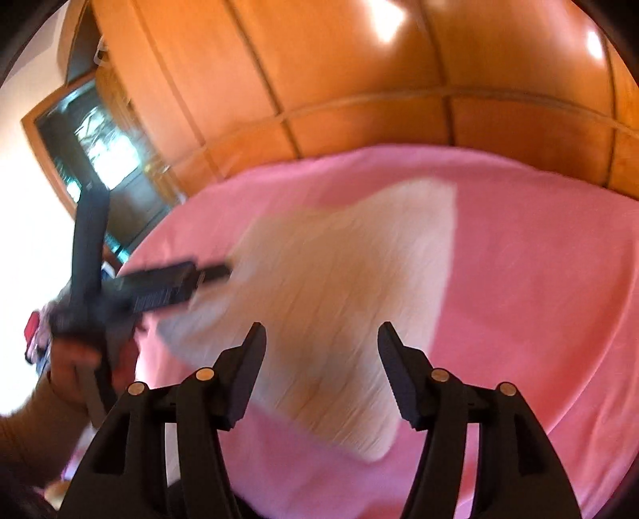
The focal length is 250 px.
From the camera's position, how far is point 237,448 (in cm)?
16.0

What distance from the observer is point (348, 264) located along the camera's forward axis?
259 millimetres

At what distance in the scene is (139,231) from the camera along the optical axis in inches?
117.37

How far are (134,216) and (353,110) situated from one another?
12.109ft

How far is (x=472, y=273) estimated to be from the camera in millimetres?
208

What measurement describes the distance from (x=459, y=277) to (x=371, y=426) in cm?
15.8

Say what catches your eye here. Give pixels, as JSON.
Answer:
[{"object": "glass-fronted cabinet", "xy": [95, 151]}]

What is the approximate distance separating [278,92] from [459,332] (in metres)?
0.589

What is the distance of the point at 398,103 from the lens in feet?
1.239

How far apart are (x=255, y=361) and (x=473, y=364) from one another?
6.32 inches

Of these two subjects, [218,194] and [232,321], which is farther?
[218,194]

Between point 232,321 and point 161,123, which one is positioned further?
point 161,123

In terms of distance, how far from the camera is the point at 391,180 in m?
0.371

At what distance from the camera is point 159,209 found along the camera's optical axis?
9.974ft

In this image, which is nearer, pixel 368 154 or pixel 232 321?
pixel 232 321

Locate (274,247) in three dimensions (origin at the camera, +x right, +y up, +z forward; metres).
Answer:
(-0.059, 0.026, 0.330)

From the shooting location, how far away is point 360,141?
484 mm

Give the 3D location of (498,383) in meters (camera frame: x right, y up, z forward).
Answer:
(0.136, -0.088, 0.131)
